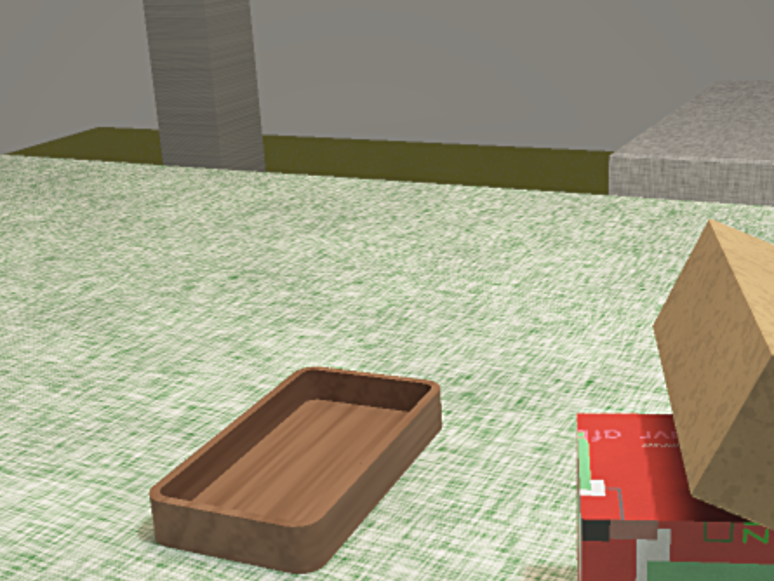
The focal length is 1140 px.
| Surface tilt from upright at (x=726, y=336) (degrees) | 25 |
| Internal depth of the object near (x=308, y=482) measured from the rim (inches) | 0.5 |
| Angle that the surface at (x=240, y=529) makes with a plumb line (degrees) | 0 |
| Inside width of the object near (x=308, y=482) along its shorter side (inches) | 2.1 |
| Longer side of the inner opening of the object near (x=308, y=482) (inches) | 4.1 |
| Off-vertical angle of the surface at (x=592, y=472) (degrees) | 90 |
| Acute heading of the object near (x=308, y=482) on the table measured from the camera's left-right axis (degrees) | 66 |
